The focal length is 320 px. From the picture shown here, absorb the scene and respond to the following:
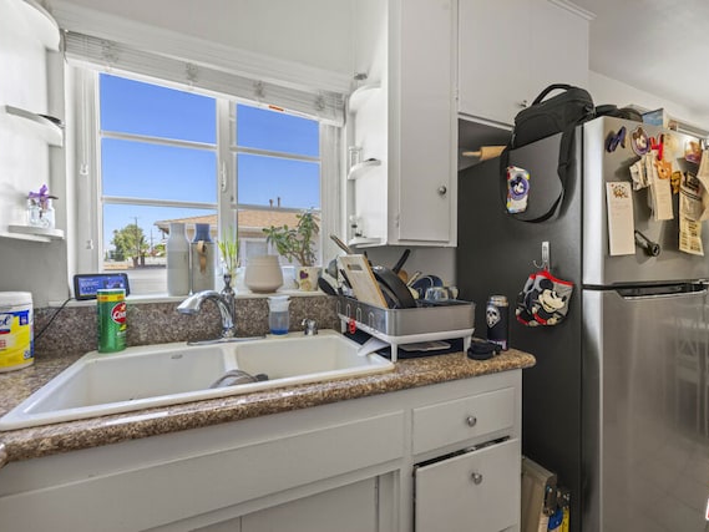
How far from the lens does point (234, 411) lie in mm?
682

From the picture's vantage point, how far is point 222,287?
137 centimetres

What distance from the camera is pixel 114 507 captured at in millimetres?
621

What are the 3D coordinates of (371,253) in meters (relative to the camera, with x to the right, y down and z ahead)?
(0.09, -0.06, 1.54)

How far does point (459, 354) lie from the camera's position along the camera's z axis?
1052 mm

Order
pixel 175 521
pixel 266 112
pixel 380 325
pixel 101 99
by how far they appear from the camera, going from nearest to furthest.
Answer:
pixel 175 521, pixel 380 325, pixel 101 99, pixel 266 112

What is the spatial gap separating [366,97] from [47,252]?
128 cm

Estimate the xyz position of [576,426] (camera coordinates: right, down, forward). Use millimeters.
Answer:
(764, 551, 1082)

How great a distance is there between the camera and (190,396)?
2.38 feet

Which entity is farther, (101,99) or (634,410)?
(101,99)

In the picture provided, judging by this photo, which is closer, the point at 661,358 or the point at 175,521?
the point at 175,521

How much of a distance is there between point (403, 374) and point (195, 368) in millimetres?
708

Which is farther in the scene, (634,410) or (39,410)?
(634,410)

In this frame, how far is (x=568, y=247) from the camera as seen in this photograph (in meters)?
1.10

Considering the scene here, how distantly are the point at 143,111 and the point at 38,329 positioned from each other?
2.85 feet

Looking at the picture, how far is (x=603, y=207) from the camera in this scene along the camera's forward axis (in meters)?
1.01

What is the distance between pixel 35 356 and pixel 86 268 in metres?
0.32

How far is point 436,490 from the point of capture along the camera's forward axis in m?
0.87

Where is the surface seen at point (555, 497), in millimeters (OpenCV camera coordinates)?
(683, 785, 1071)

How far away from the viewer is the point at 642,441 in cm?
109

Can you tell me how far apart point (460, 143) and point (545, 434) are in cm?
134

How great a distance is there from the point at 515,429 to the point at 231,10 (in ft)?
6.13

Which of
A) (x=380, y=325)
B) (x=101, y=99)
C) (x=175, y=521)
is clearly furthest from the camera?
(x=101, y=99)
